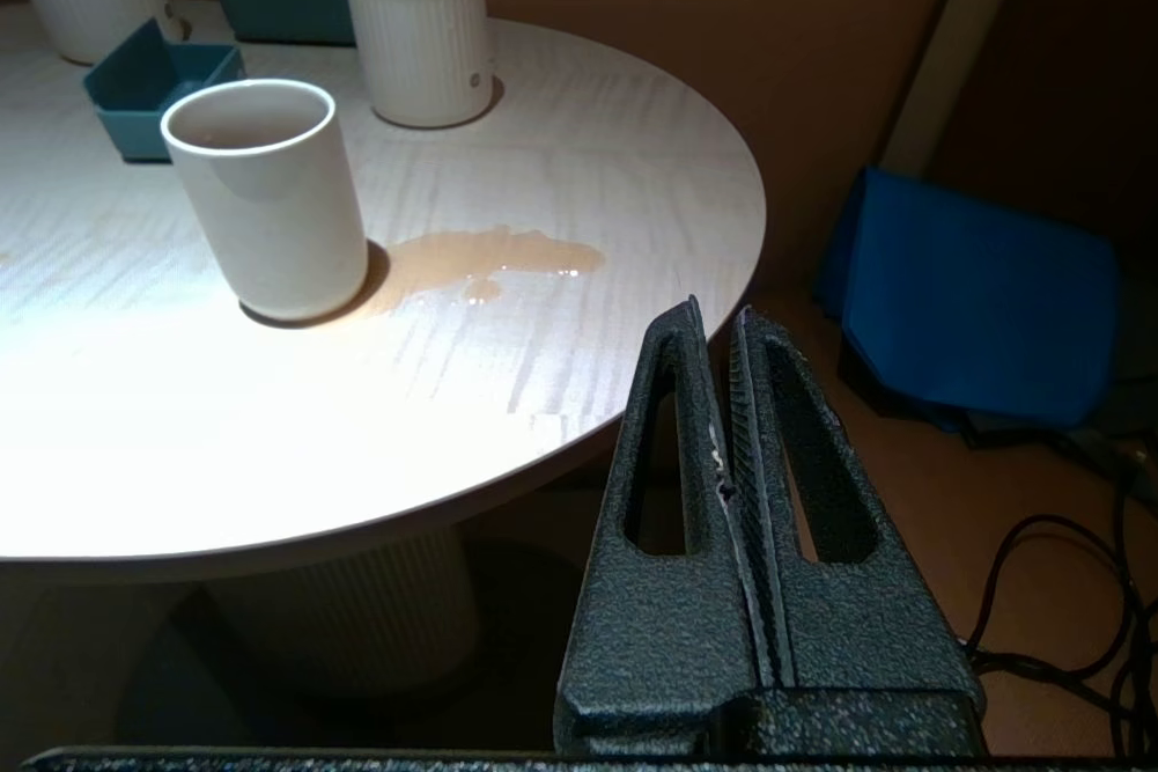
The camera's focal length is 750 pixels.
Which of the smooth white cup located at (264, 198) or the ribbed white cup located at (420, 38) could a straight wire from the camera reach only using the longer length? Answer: The ribbed white cup
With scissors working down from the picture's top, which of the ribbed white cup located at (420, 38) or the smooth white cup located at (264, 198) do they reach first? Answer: The ribbed white cup
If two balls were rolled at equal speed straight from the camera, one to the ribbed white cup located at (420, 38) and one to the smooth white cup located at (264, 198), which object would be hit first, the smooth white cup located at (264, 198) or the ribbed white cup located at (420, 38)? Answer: The smooth white cup
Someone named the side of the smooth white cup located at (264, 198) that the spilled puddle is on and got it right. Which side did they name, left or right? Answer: Right
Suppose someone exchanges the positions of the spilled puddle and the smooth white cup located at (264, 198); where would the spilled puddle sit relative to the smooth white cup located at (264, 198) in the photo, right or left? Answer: Left
